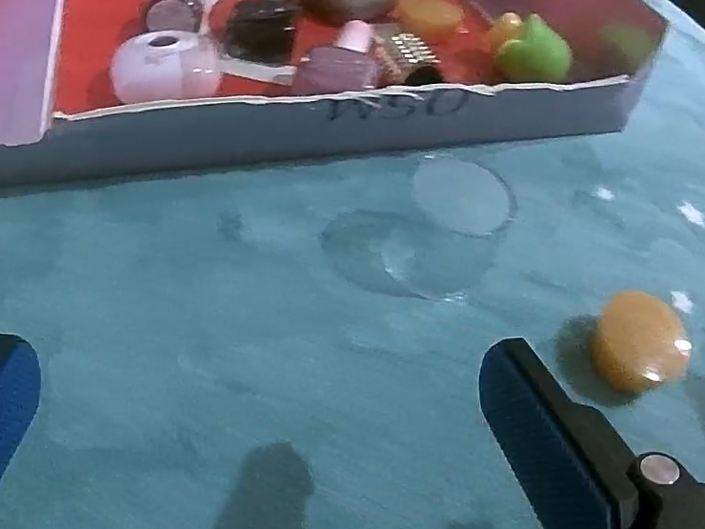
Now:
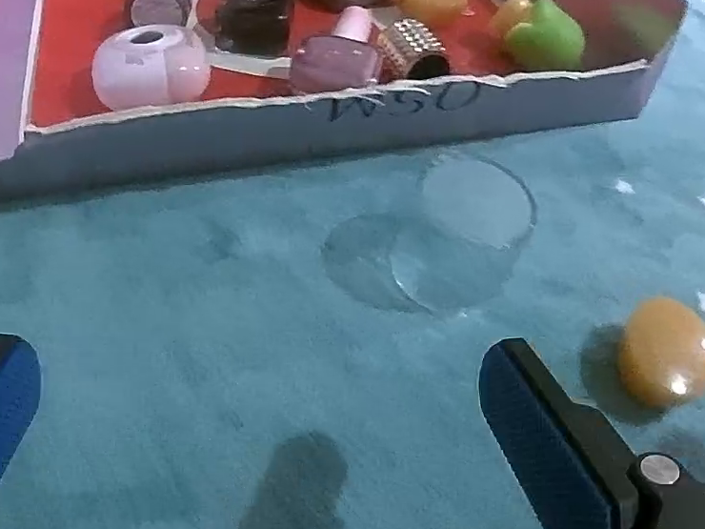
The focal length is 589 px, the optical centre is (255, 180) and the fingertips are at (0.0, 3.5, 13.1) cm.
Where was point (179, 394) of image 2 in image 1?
[187, 362]
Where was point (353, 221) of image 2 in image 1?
[350, 214]
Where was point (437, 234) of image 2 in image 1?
[426, 227]
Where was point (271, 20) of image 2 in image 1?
[277, 31]
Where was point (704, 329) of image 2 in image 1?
[677, 323]
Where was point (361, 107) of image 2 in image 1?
[358, 108]
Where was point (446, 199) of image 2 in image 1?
[435, 196]
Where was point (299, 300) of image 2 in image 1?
[299, 282]
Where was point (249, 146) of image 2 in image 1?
[255, 141]
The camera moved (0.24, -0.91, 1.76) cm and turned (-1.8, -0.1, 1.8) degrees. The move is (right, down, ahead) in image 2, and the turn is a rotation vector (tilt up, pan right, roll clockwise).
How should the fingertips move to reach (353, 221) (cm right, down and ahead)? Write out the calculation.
Same point in image 1: (350, 214)
Lens distortion: small
Without the rotation = (350, 214) rotated by (1.8, 0.1, -1.8) degrees = (352, 192)
Parallax in y = 192 - 221 = -29 px
Pixels from centre = 192 - 180 = 12 px
Depth = (focal length * move down - pixels from centre * move ahead) / parallax = (589 * (-0.91) - 12 * 1.76) / (-29) = (-535.99 - 21.12) / (-29) = -557.11 / (-29) = 19.2 cm
Right of the camera = (x - centre x) * depth / focal length = (353 - 255) * 19.2 / 589 = 3.2 cm
Down from the camera = (y - centre y) * depth / focal length = (221 - 180) * 19.2 / 589 = 1.3 cm
From the fingertips = (right, down, depth) - fingertips = (3.2, 1.3, 19.2) - (0.0, 3.5, 13.1) = (3.2, -2.2, 6.1) cm
Is that point where the fingertips would close? no
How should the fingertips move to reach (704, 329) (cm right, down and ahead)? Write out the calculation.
Same point in image 1: (677, 323)
Lens distortion: too large to triangulate
Depth ≈ 14.5 cm
Right of the camera ≈ 14.5 cm
Down from the camera ≈ 4.8 cm
From the fingertips = (right, down, depth) - fingertips = (14.5, 4.8, 14.5) - (0.0, 3.5, 13.1) = (14.5, 1.3, 1.4) cm
Is that point where the fingertips would close? no
